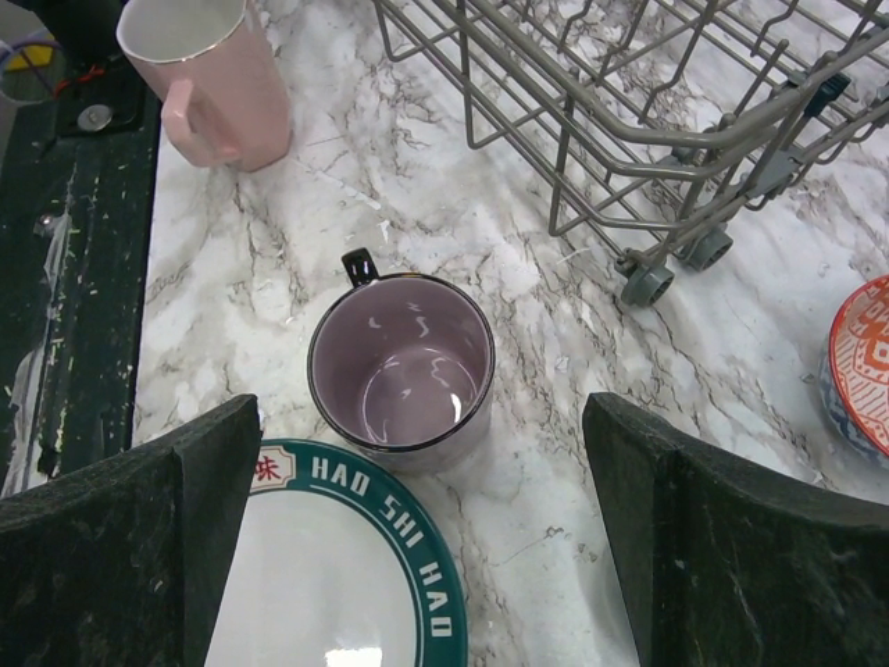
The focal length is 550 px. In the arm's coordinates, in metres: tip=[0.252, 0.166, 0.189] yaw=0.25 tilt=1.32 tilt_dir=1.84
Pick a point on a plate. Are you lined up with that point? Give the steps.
Plate: at (343, 580)
Where the gripper would land, going straight down: (454, 500)
Offset right in the image ≈ -0.058 m
Offset up in the image ≈ -0.042 m
Image right, in the arm's axes = (cos(yaw), sin(yaw)) = (cos(0.25), sin(0.25)) = (0.969, 0.247)
Image up, in the arm's axes = (-sin(yaw), cos(yaw)) = (-0.247, 0.969)
Move = offset right × image right + offset up × image up = -0.058 × (0.969, 0.247) + (-0.042) × (-0.247, 0.969) = (-0.046, -0.055) m
Goal = tip + move = (0.252, 0.166) + (-0.046, -0.055) = (0.206, 0.111) m
Distance to move = √((-0.046)² + (-0.055)²) = 0.072 m
Lined up (within 0.02 m)? 0.072 ≥ 0.02, so no
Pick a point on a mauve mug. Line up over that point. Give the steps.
Mauve mug: at (403, 348)
Where the gripper would land, going straight down: (454, 500)
Offset right in the image ≈ -0.028 m
Offset up in the image ≈ 0.088 m
Image right, in the arm's axes = (cos(yaw), sin(yaw)) = (cos(0.25), sin(0.25)) = (0.969, 0.247)
Image up, in the arm's axes = (-sin(yaw), cos(yaw)) = (-0.247, 0.969)
Move = offset right × image right + offset up × image up = -0.028 × (0.969, 0.247) + 0.088 × (-0.247, 0.969) = (-0.049, 0.078) m
Goal = tip + move = (0.252, 0.166) + (-0.049, 0.078) = (0.203, 0.244) m
Distance to move = √((-0.049)² + 0.078²) = 0.092 m
Lined up already (within 0.02 m)? 0.092 ≥ 0.02, so no
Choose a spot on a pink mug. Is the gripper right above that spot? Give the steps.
Pink mug: at (236, 96)
Where the gripper would land, going straight down: (454, 500)
Offset right in the image ≈ -0.132 m
Offset up in the image ≈ 0.241 m
Image right, in the arm's axes = (cos(yaw), sin(yaw)) = (cos(0.25), sin(0.25)) = (0.969, 0.247)
Image up, in the arm's axes = (-sin(yaw), cos(yaw)) = (-0.247, 0.969)
Move = offset right × image right + offset up × image up = -0.132 × (0.969, 0.247) + 0.241 × (-0.247, 0.969) = (-0.187, 0.201) m
Goal = tip + move = (0.252, 0.166) + (-0.187, 0.201) = (0.065, 0.367) m
Distance to move = √((-0.187)² + 0.201²) = 0.275 m
Lined up (within 0.02 m)? 0.275 ≥ 0.02, so no
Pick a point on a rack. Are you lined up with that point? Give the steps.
Rack: at (664, 114)
Where the gripper would land, going straight down: (454, 500)
Offset right in the image ≈ 0.165 m
Offset up in the image ≈ 0.278 m
Image right, in the arm's axes = (cos(yaw), sin(yaw)) = (cos(0.25), sin(0.25)) = (0.969, 0.247)
Image up, in the arm's axes = (-sin(yaw), cos(yaw)) = (-0.247, 0.969)
Move = offset right × image right + offset up × image up = 0.165 × (0.969, 0.247) + 0.278 × (-0.247, 0.969) = (0.091, 0.310) m
Goal = tip + move = (0.252, 0.166) + (0.091, 0.310) = (0.343, 0.476) m
Distance to move = √(0.091² + 0.310²) = 0.323 m
Lined up (within 0.02 m)? 0.323 ≥ 0.02, so no
